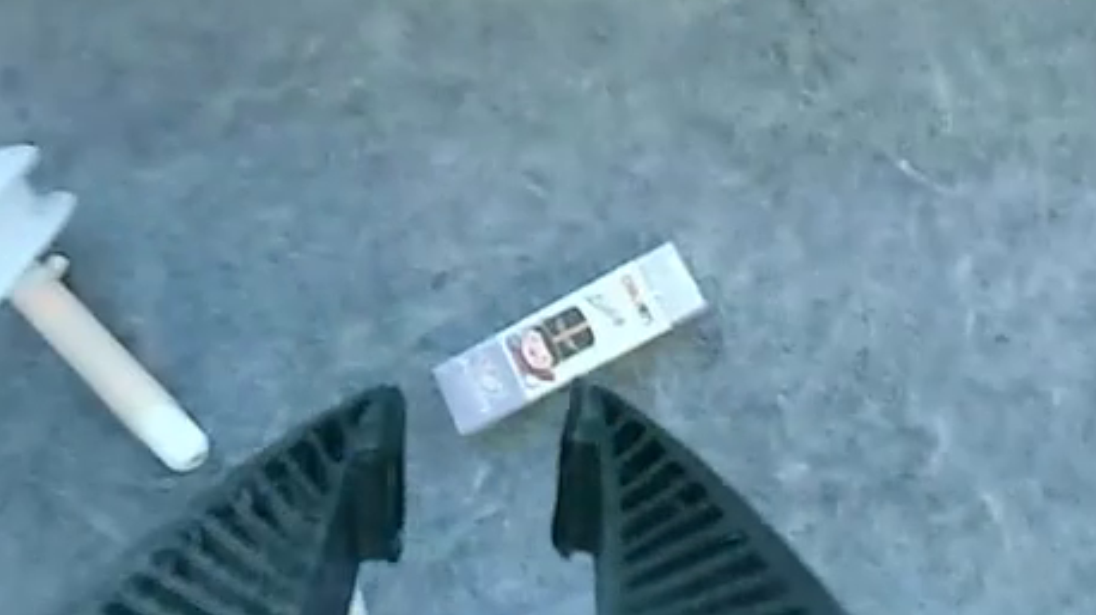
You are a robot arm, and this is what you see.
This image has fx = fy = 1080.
Sanity check: how long is the small white eraser at <628, 307> really, in cm? -> 6.0
For my lab report, what is the width of the small white eraser at <628, 307>, in cm? -> 1.7
Where along the depth axis is the small white eraser at <628, 307>, counting from the camera, in cm? -> 23.2
